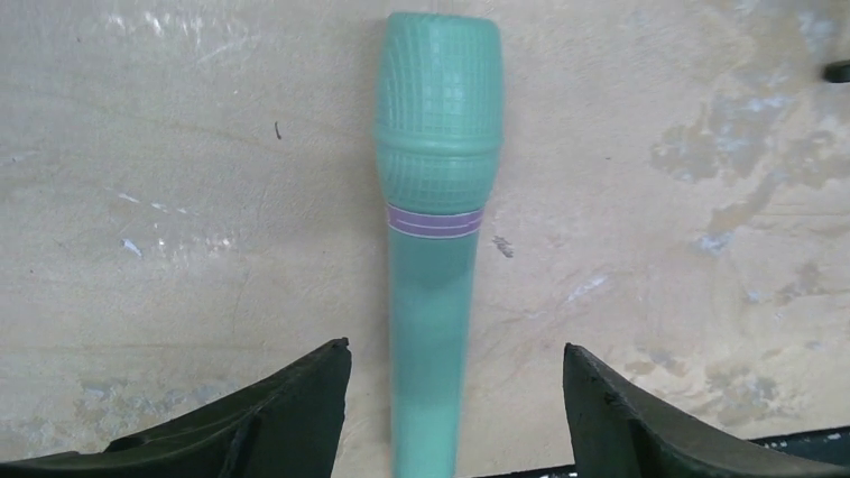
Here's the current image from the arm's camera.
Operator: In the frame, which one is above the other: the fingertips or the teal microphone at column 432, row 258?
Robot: the teal microphone at column 432, row 258
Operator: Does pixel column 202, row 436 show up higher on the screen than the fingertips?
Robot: no
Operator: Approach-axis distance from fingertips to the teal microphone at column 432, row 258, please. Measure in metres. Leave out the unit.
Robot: 0.040
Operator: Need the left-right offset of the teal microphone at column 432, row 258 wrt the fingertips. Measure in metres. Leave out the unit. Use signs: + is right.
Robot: -0.010
